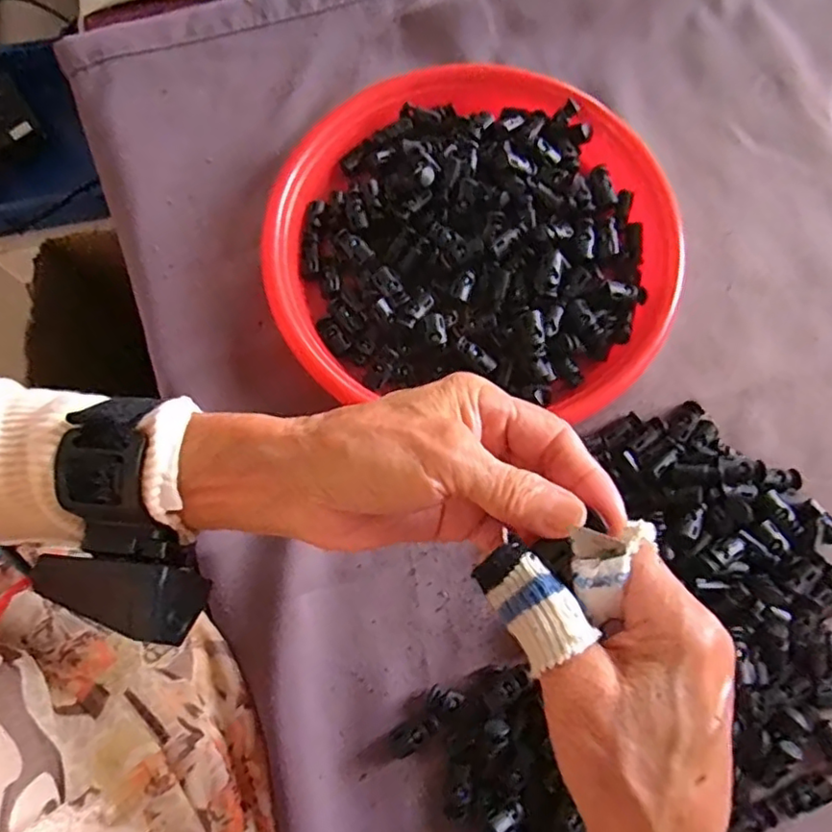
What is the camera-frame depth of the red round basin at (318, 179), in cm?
38.7
